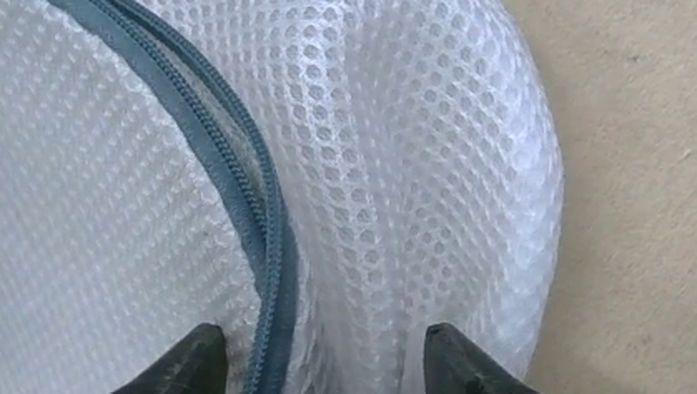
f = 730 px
distance camera to pixel (x=158, y=270): 14.7 centimeters
lens-to-pixel (x=260, y=203) distance: 13.4 centimeters
distance from pixel (x=528, y=145) to pixel (x=260, y=203): 5.5 centimeters
pixel (x=528, y=145) or pixel (x=636, y=374) in front: pixel (x=528, y=145)
line length pixel (x=403, y=147) to pixel (x=636, y=374): 8.9 centimeters
pixel (x=403, y=147) range from camera: 14.8 centimeters
pixel (x=453, y=143) range from camera: 14.8 centimeters
pixel (x=511, y=346) z-depth: 14.9 centimeters
